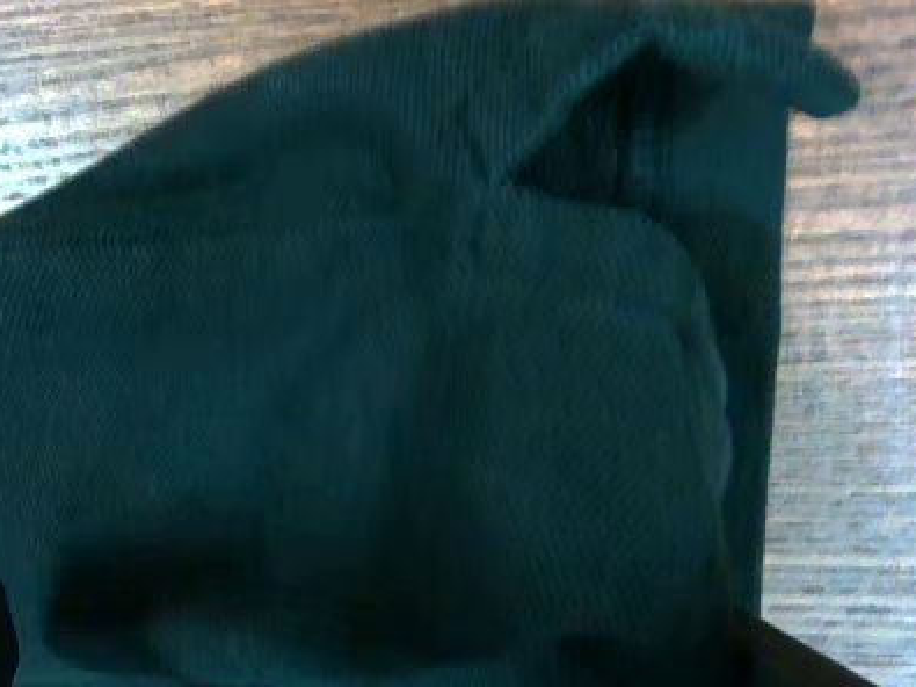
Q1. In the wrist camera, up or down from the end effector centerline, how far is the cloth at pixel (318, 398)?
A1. up by 2.1 centimeters

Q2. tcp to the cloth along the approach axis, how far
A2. 1.8 centimeters

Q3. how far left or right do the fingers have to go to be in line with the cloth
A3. left by 0.4 centimeters

